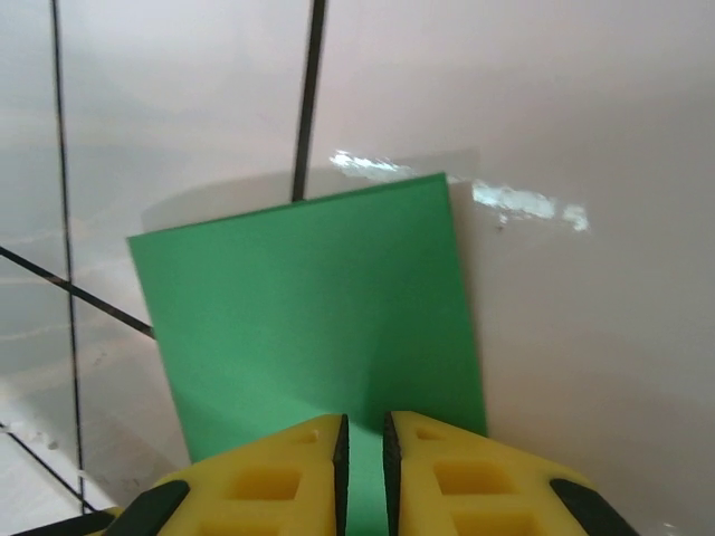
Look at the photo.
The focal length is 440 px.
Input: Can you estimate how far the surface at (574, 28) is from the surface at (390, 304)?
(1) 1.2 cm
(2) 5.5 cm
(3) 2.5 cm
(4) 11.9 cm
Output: 2
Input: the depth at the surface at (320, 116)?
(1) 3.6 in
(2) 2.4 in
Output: 1
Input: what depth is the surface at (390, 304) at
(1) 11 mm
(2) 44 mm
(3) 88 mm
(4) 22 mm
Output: 3
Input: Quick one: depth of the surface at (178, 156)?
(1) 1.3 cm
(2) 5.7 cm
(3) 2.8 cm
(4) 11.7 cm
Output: 4
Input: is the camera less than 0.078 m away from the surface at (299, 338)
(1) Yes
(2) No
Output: 2
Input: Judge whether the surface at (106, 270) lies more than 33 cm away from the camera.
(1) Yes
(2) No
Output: 2
